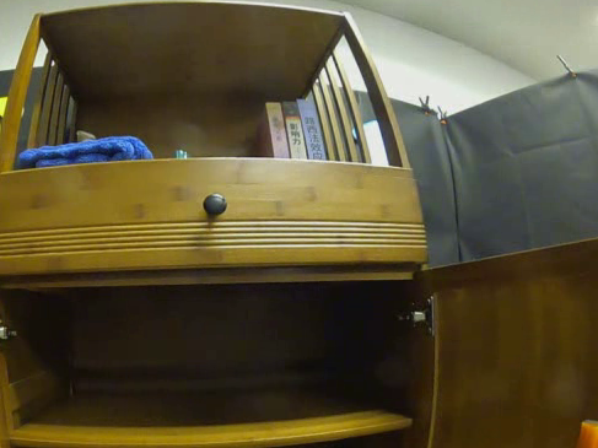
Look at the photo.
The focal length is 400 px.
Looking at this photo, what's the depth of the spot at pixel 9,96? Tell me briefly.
The spot at pixel 9,96 lies at roughly 46.1 cm from the camera.
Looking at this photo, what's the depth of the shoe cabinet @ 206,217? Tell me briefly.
The shoe cabinet @ 206,217 lies at roughly 45.4 cm from the camera.
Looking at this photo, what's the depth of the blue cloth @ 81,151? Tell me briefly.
The blue cloth @ 81,151 lies at roughly 48.7 cm from the camera.
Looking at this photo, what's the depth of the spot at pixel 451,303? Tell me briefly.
The spot at pixel 451,303 lies at roughly 44.1 cm from the camera.
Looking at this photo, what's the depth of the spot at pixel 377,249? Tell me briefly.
The spot at pixel 377,249 lies at roughly 49.6 cm from the camera.
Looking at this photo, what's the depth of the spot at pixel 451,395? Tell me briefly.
The spot at pixel 451,395 lies at roughly 40.9 cm from the camera.
